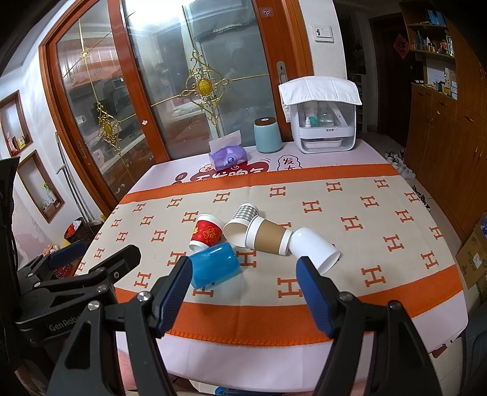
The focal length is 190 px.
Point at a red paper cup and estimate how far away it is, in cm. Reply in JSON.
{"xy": [207, 233], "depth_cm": 38.7}
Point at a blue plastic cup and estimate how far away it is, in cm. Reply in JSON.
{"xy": [213, 264], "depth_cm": 33.0}
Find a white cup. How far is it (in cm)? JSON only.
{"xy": [305, 242], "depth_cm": 32.1}
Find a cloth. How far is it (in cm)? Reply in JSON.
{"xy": [306, 88], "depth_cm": 50.3}
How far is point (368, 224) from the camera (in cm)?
37.0
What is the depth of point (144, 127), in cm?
78.8
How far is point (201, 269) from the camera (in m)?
0.33
